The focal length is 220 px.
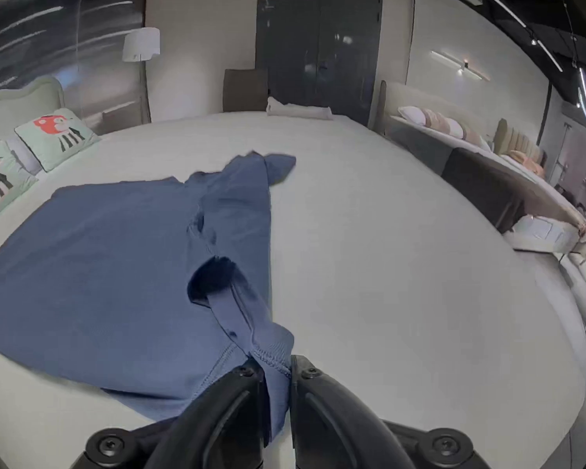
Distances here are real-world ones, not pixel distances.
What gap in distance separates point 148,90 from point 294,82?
1787 millimetres

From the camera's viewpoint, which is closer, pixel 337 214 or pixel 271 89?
pixel 337 214

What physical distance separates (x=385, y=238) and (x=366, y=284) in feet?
0.260

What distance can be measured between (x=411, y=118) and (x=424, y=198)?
2.426 meters

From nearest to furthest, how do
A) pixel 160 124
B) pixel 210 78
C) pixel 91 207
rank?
1. pixel 91 207
2. pixel 160 124
3. pixel 210 78

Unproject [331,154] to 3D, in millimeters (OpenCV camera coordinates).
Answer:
(88, -183, 487)

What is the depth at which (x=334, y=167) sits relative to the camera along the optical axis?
1.358ft

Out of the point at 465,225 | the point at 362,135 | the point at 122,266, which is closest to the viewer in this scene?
the point at 122,266

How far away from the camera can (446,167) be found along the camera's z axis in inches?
55.72

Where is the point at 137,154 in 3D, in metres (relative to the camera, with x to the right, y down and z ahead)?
(-0.424, -0.236, 0.500)

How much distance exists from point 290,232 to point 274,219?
0.029m

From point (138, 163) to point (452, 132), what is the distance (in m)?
3.018

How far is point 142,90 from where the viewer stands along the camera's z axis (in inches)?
75.46

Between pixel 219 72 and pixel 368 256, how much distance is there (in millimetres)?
2845

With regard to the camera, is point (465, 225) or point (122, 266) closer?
point (122, 266)

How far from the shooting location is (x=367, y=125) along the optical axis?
2.691 metres

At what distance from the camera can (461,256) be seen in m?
0.235

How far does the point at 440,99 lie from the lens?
7.301ft

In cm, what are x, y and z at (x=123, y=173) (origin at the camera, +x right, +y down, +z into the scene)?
(-36.6, -14.7, 38.7)

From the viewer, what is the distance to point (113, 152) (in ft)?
1.886

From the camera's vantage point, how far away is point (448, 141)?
1426 millimetres

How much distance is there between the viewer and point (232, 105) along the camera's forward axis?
1646mm

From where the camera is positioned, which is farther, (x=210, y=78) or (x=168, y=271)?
(x=210, y=78)
